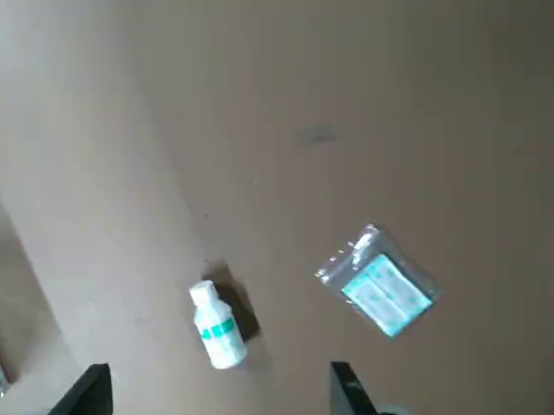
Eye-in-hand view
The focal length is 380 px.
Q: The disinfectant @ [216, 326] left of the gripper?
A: yes
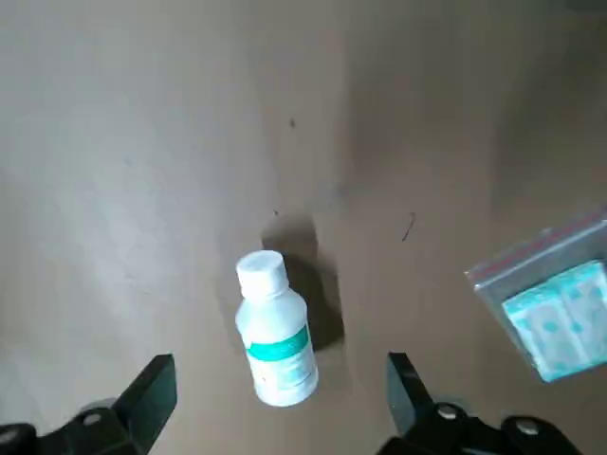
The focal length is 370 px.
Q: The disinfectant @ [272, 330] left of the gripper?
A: yes
